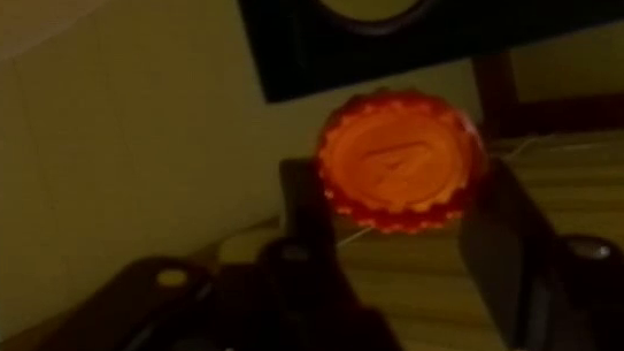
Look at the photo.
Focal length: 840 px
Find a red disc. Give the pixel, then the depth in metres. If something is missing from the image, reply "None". x=397, y=161, 0.16 metres
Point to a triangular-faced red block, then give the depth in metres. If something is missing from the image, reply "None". None
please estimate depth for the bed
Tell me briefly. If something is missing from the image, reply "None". None
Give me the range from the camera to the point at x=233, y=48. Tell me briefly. From where the picture was taken, the point at x=233, y=48 is about 1.62 metres away.
